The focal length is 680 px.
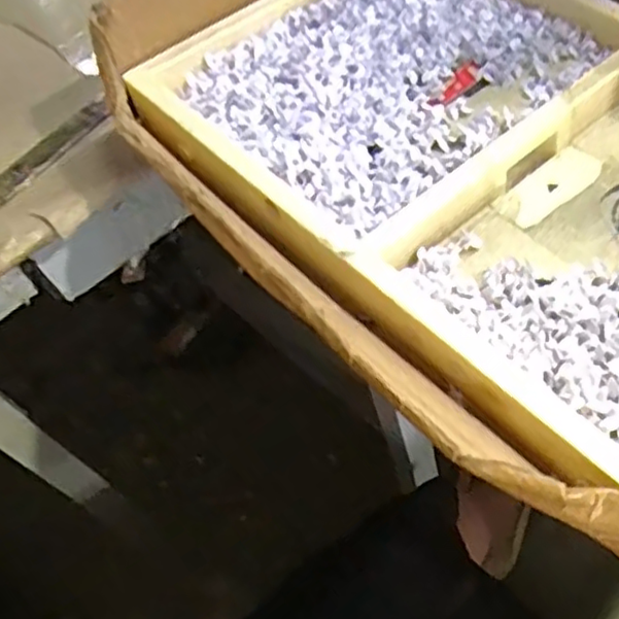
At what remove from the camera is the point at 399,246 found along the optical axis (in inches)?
10.33

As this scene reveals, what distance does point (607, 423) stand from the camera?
20.9 centimetres

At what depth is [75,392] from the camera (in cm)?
124.2

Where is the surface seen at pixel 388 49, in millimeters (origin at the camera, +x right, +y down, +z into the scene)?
(41, -124, 343)

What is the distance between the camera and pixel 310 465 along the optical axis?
3.604 ft

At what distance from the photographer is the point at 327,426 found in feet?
3.648

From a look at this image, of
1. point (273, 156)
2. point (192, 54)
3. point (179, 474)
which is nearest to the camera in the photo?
point (273, 156)

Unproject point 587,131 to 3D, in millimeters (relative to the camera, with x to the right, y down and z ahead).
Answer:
(126, -81, 299)

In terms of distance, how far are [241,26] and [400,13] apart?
0.078m

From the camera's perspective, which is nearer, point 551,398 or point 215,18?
point 551,398

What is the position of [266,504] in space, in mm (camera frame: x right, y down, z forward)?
(-66, 316, 1099)

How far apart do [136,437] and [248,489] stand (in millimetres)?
199

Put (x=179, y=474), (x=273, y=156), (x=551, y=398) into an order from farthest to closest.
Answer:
(x=179, y=474) > (x=273, y=156) > (x=551, y=398)

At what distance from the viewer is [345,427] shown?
43.36 inches

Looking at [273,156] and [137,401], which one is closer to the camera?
[273,156]

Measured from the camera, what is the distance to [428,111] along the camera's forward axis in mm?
319

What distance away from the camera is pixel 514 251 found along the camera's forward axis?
0.865 ft

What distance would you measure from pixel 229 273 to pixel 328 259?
99.0 centimetres

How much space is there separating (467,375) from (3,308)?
0.767ft

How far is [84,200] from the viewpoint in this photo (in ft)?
1.177

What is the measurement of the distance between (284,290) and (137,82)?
6.07 inches

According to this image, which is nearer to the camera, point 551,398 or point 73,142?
point 551,398

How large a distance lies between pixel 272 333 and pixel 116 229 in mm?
960
